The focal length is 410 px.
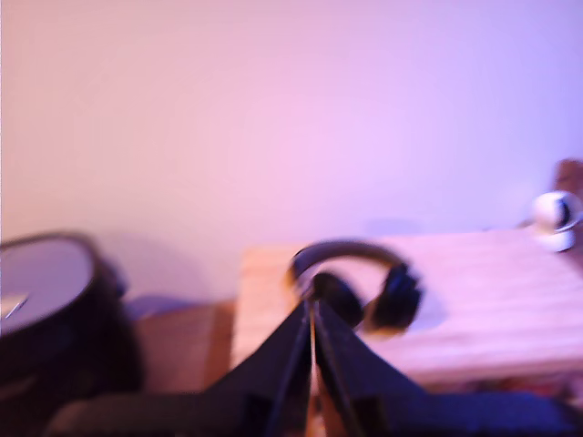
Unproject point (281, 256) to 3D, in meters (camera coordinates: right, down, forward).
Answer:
(-0.031, 0.046, 0.639)

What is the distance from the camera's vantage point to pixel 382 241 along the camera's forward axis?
2.168 ft

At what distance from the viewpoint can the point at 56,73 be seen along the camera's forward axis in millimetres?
563

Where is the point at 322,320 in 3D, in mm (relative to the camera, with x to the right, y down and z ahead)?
(6, 26, 114)

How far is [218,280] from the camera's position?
77.6cm

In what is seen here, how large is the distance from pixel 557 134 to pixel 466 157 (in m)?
0.209

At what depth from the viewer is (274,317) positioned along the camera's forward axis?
0.506 meters

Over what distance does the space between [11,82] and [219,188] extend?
0.317 meters

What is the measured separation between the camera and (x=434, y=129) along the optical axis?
760 millimetres

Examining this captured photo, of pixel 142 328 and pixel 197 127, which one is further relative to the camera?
pixel 142 328

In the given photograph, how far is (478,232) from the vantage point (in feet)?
2.212

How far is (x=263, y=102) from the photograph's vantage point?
0.655 meters

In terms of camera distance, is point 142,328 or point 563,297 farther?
point 142,328

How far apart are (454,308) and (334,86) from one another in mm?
394

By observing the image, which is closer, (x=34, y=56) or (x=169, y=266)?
(x=34, y=56)

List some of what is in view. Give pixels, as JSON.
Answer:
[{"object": "headphones", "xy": [363, 287]}]

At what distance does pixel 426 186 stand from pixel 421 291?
37.6 centimetres

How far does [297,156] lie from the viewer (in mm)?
709
